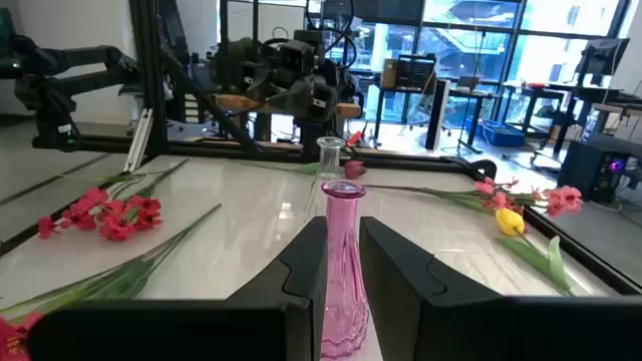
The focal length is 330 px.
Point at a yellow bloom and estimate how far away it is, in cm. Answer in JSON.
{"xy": [509, 219], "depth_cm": 50.6}
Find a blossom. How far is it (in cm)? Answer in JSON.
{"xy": [47, 226], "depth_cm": 42.5}
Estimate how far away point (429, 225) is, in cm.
52.9
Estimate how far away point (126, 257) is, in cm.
39.6
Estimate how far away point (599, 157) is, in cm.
300.5
